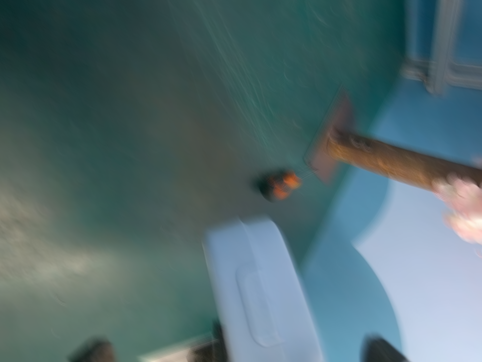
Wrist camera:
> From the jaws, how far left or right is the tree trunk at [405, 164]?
Just about 10.4 inches to the right.
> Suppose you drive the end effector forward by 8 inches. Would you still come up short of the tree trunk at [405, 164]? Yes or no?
yes
